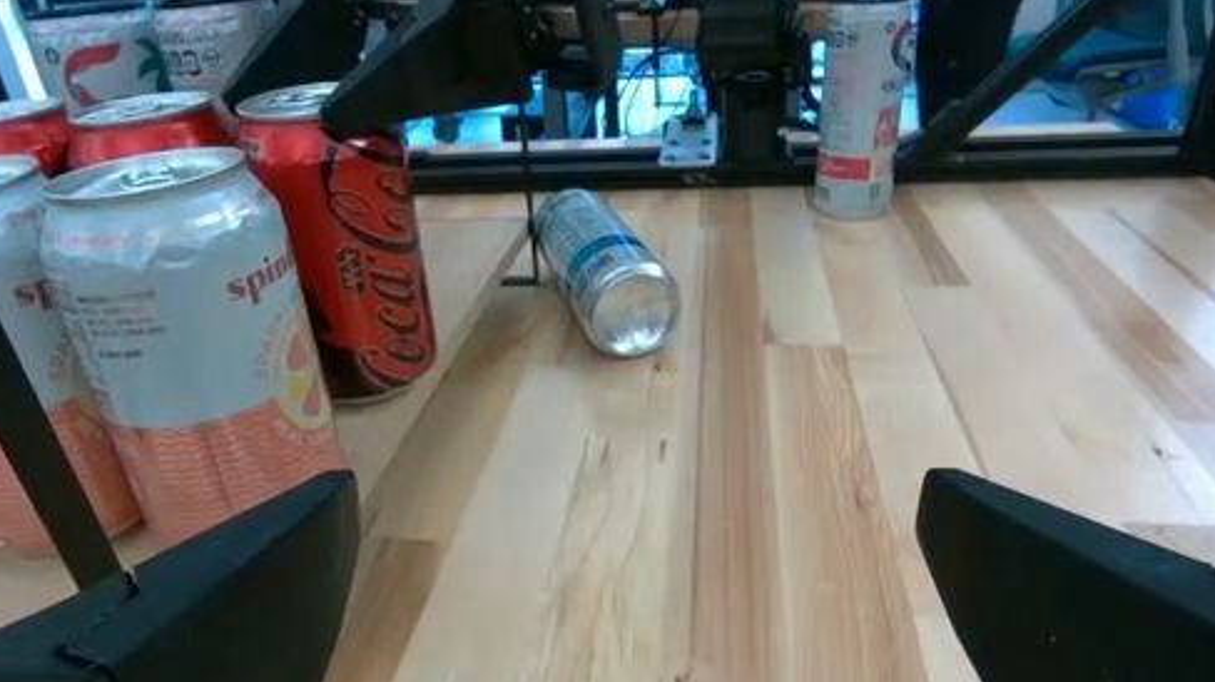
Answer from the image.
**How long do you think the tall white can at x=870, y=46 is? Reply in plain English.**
The maximum extent of the tall white can at x=870, y=46 is roughly 6.3 inches.

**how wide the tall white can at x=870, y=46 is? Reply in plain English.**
A gripper closing on the tall white can at x=870, y=46 needs an opening of about 2.2 inches.

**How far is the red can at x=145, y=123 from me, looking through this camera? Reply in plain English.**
The estimated depth of the red can at x=145, y=123 from the camera is 11.7 inches.

